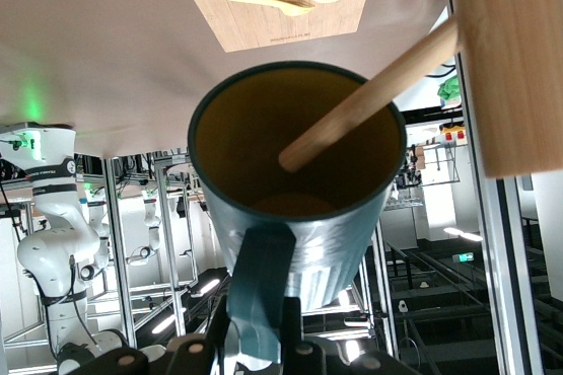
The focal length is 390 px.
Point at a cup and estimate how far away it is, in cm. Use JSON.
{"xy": [306, 222], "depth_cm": 12.7}
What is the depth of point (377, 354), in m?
0.112
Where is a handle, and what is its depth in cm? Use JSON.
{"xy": [439, 45], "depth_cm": 11.2}
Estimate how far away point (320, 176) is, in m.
0.209
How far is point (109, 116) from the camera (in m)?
1.073
